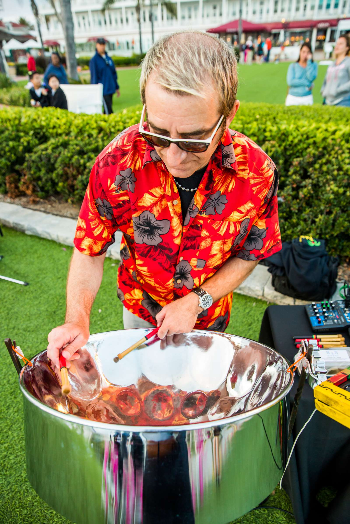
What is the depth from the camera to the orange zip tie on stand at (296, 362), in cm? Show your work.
Edge pixels: (304, 351), (290, 372)
Physical size across the line of sight ≈ 5.2 cm
Size in the image = sqrt((304 - 290)^2 + (372 - 351)^2) = 25 px
Focal length ≈ 360 px
Distance from the camera = focal length * physical size / size in the image = 360 * 5.2 / 25 = 74.9 cm
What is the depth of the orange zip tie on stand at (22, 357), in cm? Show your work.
Edge pixels: (12, 345), (28, 365)
Physical size across the line of sight ≈ 5.1 cm
Size in the image = sqrt((28 - 12)^2 + (365 - 345)^2) = 26 px
Distance from the camera = focal length * physical size / size in the image = 360 * 5.1 / 26 = 70.6 cm
